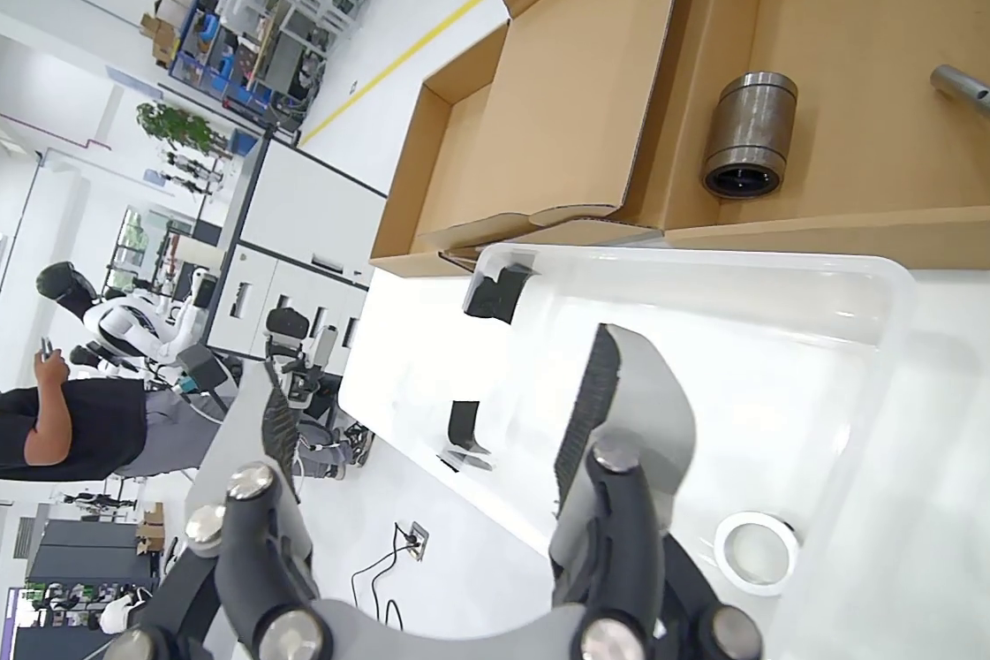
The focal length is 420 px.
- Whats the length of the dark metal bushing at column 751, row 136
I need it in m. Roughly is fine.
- 0.09 m.
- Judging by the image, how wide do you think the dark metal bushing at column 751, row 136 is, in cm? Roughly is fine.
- 5 cm.
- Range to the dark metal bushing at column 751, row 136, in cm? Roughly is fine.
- 28 cm.
